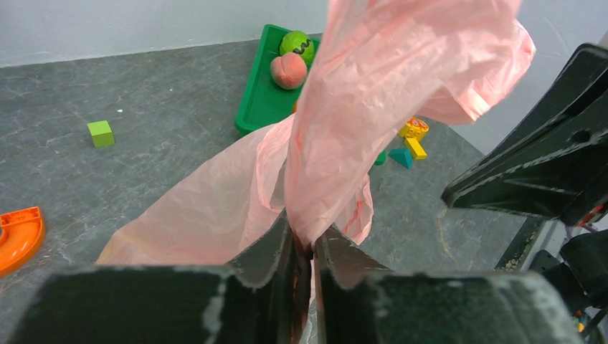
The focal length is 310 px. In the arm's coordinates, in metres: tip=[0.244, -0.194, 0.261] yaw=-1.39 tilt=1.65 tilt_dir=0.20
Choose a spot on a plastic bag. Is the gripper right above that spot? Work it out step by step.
Plastic bag: pixel (408, 50)
Where the gripper would land: (304, 211)
Offset right in the image ≈ 0.011 m
Offset up in the image ≈ 0.002 m
Image right, in the arm's axes = (cos(yaw), sin(yaw)) = (cos(-1.39), sin(-1.39)) = (0.180, -0.984)
Image up, in the arm's axes = (-sin(yaw), cos(yaw)) = (0.984, 0.180)
Move = offset right × image right + offset up × image up = 0.011 × (0.180, -0.984) + 0.002 × (0.984, 0.180) = (0.004, -0.010) m
Goal = tip + move = (0.244, -0.194) + (0.004, -0.010) = (0.248, -0.204) m
Distance to move = √(0.004² + (-0.010)²) = 0.011 m
Lined up (within 0.02 m)? 0.011 < 0.02, so yes
